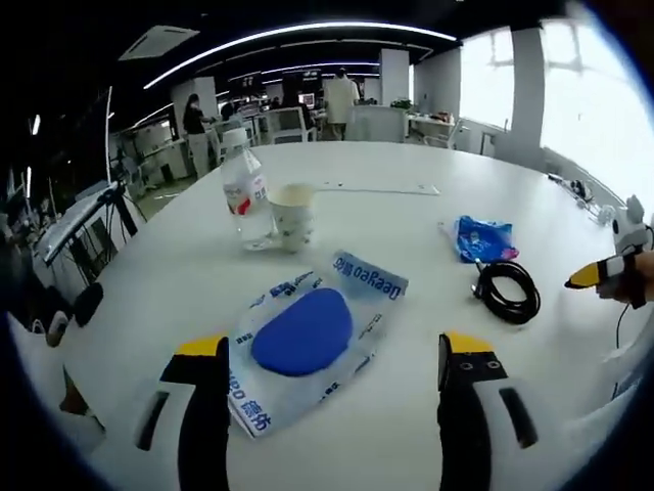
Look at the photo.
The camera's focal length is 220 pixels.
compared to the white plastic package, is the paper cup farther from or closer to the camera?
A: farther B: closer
A: farther

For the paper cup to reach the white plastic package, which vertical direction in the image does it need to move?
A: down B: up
A: down

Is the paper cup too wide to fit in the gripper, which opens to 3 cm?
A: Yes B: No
A: Yes

